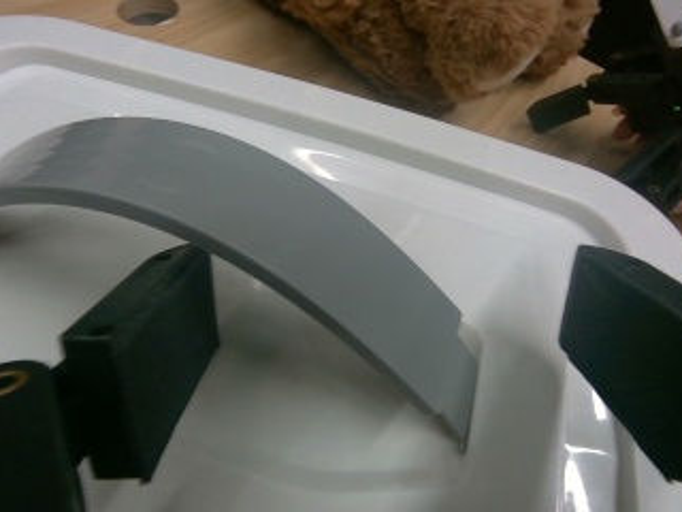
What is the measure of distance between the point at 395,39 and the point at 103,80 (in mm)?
197

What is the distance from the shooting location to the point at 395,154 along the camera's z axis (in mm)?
160

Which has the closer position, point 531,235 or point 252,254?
point 252,254

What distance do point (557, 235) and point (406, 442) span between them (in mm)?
89

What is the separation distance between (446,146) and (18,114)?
0.15 m

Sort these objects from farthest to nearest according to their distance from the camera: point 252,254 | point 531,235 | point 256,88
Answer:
point 256,88 > point 531,235 > point 252,254

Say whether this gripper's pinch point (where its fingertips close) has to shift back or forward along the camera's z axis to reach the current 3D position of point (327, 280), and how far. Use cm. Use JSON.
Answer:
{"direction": "back", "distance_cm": 3.3}

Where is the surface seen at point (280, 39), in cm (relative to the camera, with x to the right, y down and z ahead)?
(-5.1, -18.1, 38.7)

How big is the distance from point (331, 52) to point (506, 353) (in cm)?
33.9

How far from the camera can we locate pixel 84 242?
11.7 cm

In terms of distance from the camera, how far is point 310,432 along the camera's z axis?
93 millimetres

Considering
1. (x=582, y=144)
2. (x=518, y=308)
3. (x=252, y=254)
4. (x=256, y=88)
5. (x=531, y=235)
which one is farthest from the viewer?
(x=582, y=144)

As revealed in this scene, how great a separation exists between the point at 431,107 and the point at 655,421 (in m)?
0.32

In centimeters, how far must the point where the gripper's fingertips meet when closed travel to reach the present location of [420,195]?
4.9

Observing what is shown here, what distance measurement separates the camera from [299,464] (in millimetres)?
89

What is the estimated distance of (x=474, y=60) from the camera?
0.813 feet

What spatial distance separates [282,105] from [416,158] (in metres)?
0.05

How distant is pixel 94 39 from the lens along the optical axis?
0.564 feet

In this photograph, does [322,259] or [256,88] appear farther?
[256,88]

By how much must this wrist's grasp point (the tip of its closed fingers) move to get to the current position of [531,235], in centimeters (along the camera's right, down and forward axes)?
(4.8, -0.8, 3.2)

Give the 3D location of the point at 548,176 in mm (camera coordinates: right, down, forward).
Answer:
(70, -27, 154)

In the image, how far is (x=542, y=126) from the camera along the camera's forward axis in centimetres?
34.9

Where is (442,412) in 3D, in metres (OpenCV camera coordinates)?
(0.019, 0.029, 0.087)

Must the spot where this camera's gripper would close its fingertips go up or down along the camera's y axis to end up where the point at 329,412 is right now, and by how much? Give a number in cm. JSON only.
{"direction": "down", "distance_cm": 3.0}

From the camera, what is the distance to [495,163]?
156mm

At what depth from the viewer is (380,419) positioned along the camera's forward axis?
0.11m

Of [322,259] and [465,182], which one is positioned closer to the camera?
[322,259]
